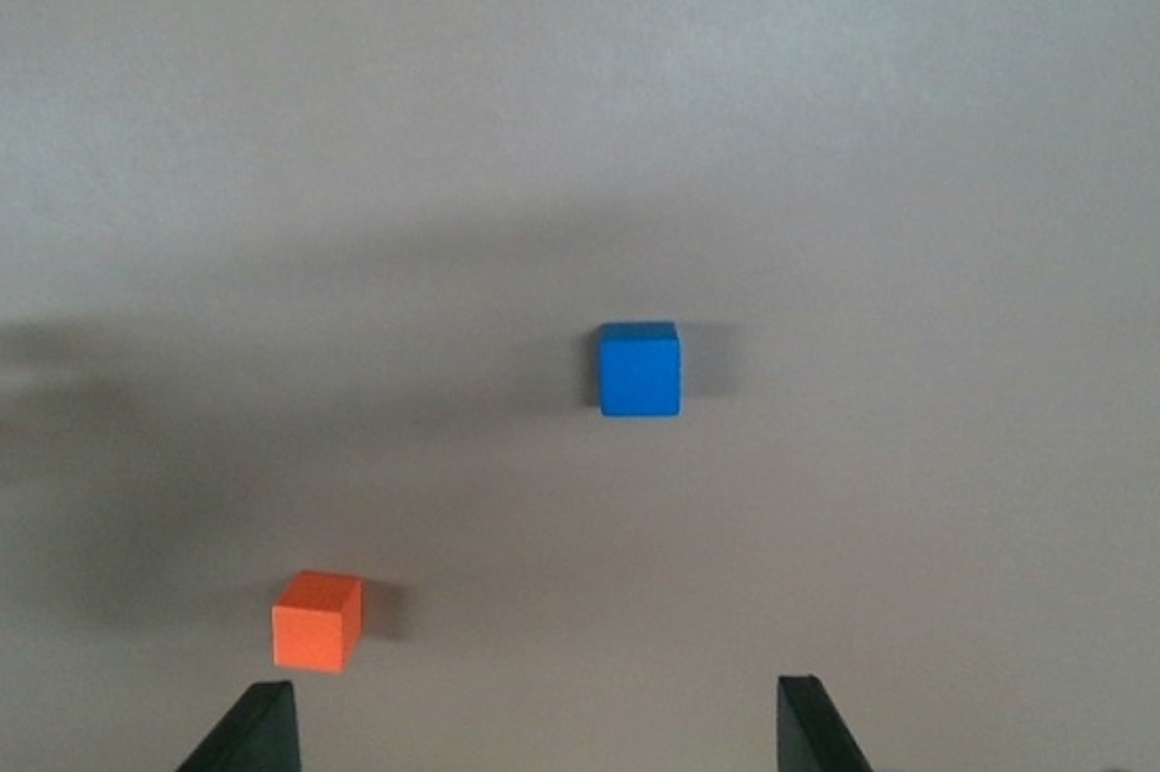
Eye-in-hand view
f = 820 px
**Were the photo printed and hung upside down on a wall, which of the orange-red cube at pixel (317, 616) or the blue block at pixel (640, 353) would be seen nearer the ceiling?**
the orange-red cube

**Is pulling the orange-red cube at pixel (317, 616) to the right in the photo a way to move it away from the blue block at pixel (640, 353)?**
no

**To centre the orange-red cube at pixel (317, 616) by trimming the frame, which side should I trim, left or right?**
right

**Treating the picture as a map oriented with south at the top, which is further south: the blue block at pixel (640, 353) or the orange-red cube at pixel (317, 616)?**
the blue block

